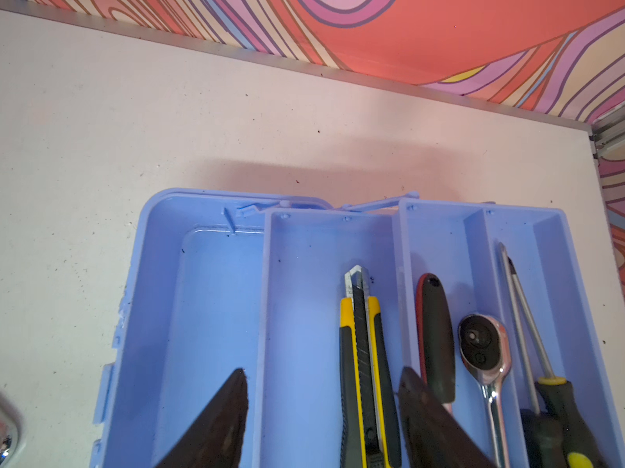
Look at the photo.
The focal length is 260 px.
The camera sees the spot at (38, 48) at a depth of 31.3cm.
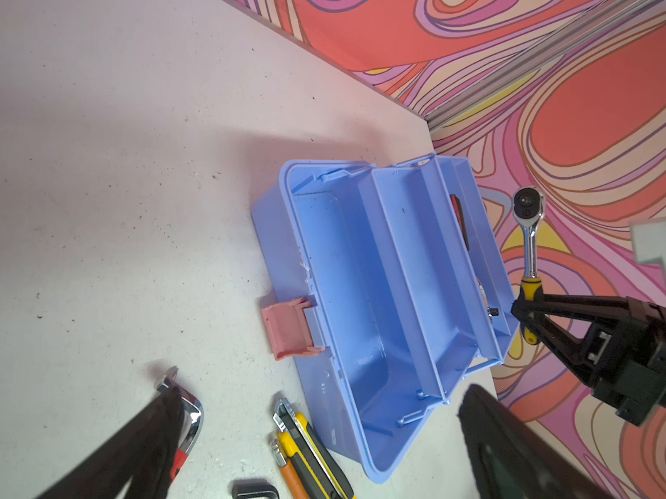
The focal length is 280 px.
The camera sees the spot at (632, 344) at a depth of 23.4cm.
